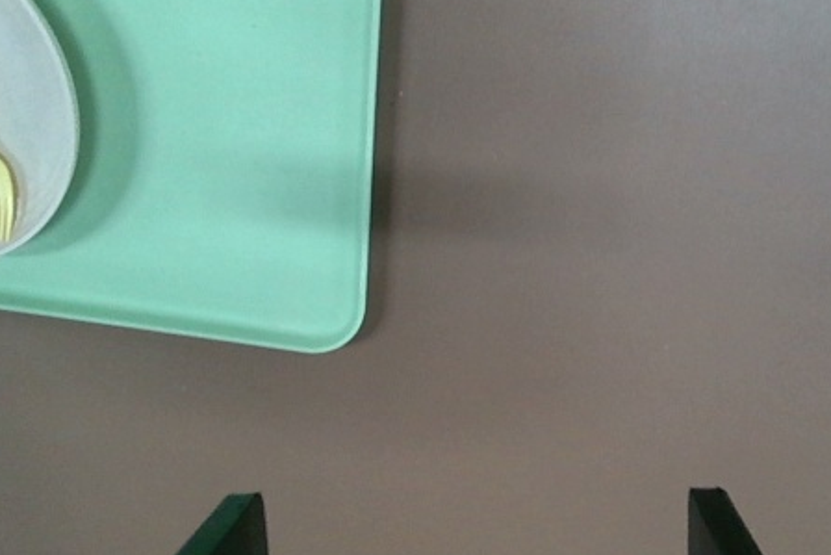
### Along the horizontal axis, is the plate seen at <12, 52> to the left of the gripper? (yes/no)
Yes

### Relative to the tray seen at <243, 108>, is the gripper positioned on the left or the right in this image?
Right

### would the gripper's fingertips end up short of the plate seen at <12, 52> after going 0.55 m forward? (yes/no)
No

